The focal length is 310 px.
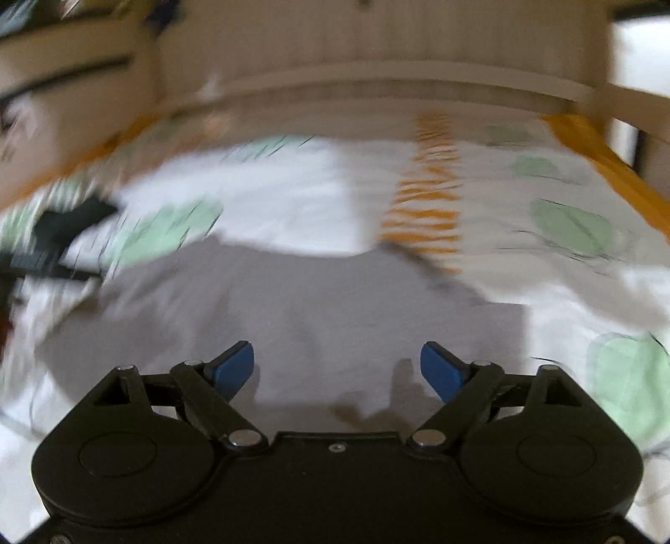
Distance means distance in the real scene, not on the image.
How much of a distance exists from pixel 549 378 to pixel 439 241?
0.292 metres

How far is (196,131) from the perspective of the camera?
1.078 meters

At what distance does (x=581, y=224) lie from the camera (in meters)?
0.335

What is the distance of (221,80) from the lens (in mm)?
1090

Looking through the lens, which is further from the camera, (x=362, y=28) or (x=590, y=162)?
(x=362, y=28)

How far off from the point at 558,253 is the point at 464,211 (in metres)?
0.145

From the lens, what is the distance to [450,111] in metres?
0.869

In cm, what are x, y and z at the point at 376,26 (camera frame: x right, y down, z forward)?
(12.7, -86.4, 82.6)

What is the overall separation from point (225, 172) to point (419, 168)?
42.5 centimetres

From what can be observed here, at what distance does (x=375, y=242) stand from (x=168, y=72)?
1475 millimetres

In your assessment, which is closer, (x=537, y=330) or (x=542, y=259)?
(x=537, y=330)

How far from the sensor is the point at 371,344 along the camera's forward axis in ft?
0.749

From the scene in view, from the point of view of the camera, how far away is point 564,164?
0.524m

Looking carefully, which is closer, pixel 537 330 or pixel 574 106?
pixel 537 330

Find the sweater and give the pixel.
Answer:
[292,301]

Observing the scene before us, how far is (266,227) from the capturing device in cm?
43.0

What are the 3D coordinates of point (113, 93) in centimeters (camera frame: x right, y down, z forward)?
(-100.8, -81.4, 94.1)

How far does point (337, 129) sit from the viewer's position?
2.769 ft
